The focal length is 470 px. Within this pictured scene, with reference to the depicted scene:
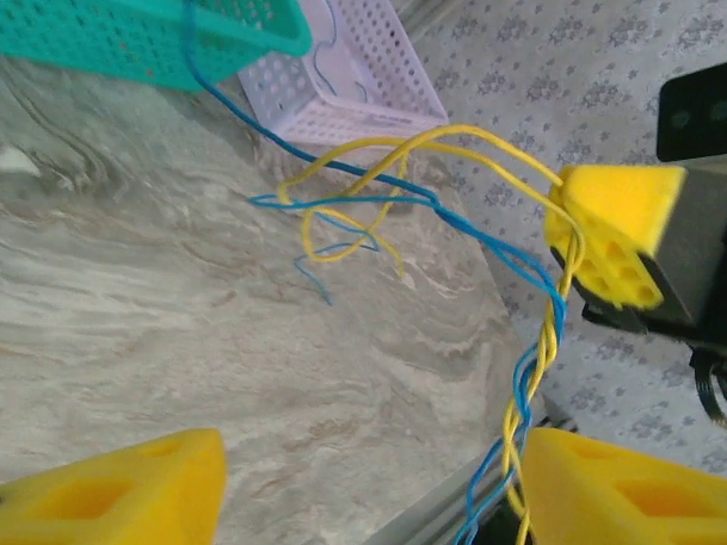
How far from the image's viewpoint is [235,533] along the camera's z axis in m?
0.275

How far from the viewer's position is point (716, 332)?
18.0 centimetres

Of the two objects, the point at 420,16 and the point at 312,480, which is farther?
the point at 420,16

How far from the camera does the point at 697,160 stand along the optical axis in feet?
0.720

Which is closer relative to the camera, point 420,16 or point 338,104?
point 338,104

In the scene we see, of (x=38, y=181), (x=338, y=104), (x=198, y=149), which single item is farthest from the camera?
(x=338, y=104)

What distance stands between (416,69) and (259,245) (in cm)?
35.1

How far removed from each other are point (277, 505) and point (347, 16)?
604 mm

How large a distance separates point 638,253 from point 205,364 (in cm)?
25.5

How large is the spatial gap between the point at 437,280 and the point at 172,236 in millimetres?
334

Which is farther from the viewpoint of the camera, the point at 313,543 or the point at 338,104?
the point at 338,104

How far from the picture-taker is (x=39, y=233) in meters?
0.265

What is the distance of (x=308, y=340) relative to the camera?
0.380 m

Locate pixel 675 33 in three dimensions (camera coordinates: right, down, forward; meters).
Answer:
(0.412, -0.316, 0.614)

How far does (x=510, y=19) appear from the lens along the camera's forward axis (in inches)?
29.59

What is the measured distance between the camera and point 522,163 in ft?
2.449

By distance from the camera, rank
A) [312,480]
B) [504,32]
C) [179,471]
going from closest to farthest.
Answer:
[179,471] → [312,480] → [504,32]

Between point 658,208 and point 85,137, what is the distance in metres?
0.330

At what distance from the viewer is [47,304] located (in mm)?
253

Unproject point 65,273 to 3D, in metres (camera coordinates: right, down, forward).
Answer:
(-0.170, 0.001, 0.266)

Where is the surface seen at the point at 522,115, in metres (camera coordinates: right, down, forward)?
(0.253, -0.251, 0.746)

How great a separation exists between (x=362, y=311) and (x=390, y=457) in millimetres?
132

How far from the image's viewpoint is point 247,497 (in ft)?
0.950
